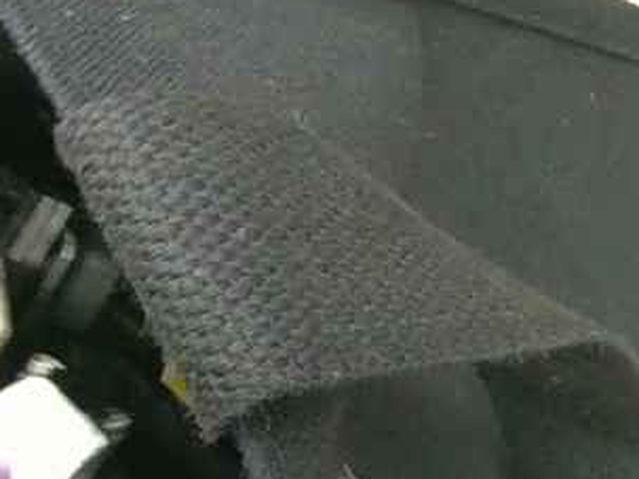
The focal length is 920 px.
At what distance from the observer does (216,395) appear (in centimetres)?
9.3

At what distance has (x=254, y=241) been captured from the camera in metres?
0.106

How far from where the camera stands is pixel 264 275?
104mm

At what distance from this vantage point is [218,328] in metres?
0.097

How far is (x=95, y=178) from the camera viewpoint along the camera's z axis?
0.345ft
